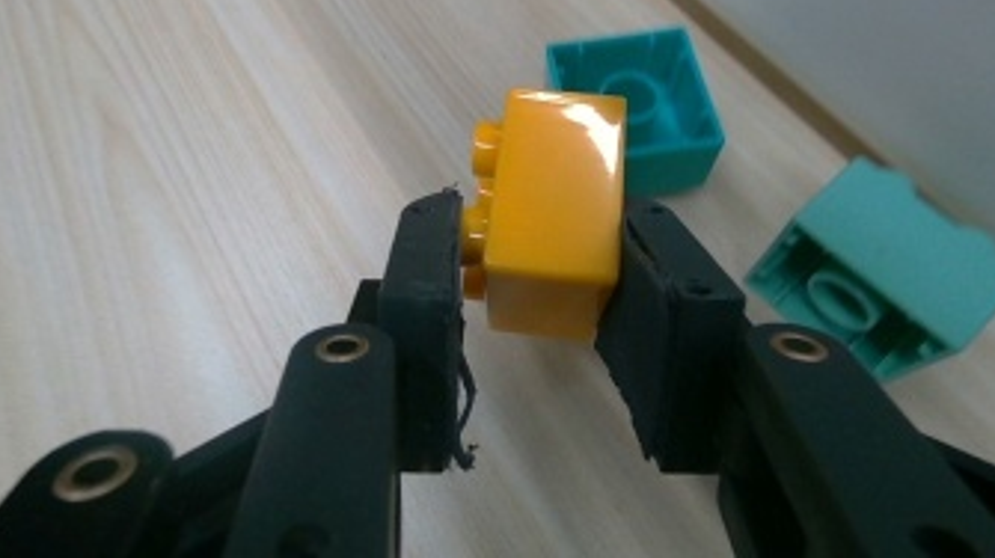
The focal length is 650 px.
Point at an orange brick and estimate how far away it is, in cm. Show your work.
Pixel: (553, 209)
Edges: (534, 334), (550, 94)
Apparent size = sqrt((550 - 534)^2 + (334 - 94)^2) = 241 px
True size ≈ 3.6 cm
Distance = focal length * true size / apparent size = 650 * 3.6 / 241 = 9.7 cm
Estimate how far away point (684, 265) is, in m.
0.079
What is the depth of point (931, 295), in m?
0.103
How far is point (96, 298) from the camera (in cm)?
14.9
